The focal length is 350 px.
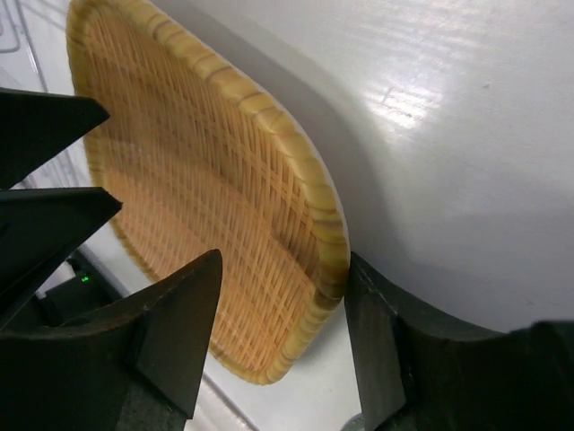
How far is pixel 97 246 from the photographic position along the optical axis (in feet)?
1.452

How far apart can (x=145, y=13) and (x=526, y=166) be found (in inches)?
5.52

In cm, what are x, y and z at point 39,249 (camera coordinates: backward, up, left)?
(-13.6, -1.4, 9.9)

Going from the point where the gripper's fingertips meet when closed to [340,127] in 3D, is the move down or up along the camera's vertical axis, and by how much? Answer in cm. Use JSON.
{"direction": "up", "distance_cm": 4.9}

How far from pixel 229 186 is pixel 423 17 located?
108mm

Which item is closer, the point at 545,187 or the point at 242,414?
the point at 545,187

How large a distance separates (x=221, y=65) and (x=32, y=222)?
3.54 inches

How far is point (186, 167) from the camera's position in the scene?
0.188 m

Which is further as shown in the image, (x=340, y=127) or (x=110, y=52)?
(x=110, y=52)

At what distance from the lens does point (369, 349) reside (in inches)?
3.69

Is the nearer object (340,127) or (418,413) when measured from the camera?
(418,413)

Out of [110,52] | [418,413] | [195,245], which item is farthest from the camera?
[195,245]

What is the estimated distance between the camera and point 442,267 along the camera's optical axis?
121 mm

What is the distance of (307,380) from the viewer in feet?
0.729

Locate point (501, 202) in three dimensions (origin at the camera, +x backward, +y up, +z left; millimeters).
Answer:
(-100, 3, -59)

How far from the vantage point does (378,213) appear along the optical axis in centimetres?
13.0

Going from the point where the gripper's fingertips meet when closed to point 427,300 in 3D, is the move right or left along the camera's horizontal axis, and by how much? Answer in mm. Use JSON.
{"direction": "right", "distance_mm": 56}

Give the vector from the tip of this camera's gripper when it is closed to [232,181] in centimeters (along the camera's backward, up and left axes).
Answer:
(-1.5, 3.3, 2.3)

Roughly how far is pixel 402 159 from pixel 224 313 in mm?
162

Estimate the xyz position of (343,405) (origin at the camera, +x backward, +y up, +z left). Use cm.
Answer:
(-20.7, -11.3, -2.9)

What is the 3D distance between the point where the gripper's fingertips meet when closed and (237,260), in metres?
0.049

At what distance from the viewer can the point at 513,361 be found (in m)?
0.038

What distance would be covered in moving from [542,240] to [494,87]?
0.044 meters

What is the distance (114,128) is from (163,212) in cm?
5.9

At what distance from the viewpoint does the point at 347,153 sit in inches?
5.03

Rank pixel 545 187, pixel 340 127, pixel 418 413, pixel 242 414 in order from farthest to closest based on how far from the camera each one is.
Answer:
pixel 242 414, pixel 340 127, pixel 545 187, pixel 418 413

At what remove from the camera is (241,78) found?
0.395ft
